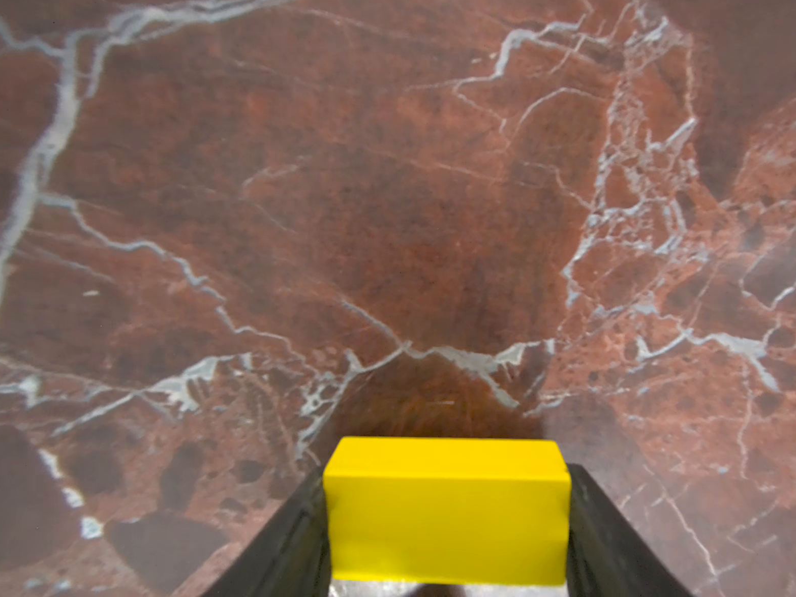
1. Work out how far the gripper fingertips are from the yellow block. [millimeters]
Approximately 12mm.
